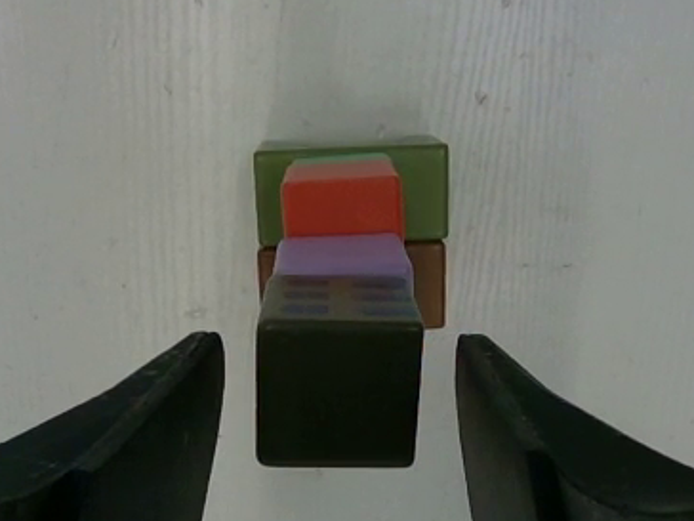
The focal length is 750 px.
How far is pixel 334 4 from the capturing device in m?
0.242

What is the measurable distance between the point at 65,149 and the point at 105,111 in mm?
19

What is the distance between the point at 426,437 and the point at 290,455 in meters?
0.146

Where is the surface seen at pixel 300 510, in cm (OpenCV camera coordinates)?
(-1.8, 9.8, 29.1)

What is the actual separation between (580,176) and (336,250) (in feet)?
0.388

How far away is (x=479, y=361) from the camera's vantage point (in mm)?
135

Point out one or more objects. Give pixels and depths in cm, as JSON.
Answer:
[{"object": "dark olive block", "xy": [338, 394], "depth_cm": 14.1}, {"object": "brown block", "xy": [428, 283], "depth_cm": 23.7}, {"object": "green block", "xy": [351, 159], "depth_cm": 21.7}, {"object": "tower", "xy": [342, 298], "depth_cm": 15.1}, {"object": "purple block", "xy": [342, 256], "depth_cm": 17.6}, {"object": "red-orange block", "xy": [340, 201], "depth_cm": 19.0}]

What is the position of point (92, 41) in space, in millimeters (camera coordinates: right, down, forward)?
(-82, -71, 243)

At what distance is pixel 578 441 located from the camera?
8.9 centimetres

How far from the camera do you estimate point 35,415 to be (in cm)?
27.6

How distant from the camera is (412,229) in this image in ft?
0.759

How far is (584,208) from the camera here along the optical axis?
262 millimetres

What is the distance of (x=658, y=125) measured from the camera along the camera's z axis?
255mm

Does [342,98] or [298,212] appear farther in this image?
[342,98]

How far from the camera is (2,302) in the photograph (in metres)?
0.265

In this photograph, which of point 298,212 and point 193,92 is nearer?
point 298,212

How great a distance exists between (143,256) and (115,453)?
17.8 cm

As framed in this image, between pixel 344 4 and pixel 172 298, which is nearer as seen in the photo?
pixel 344 4
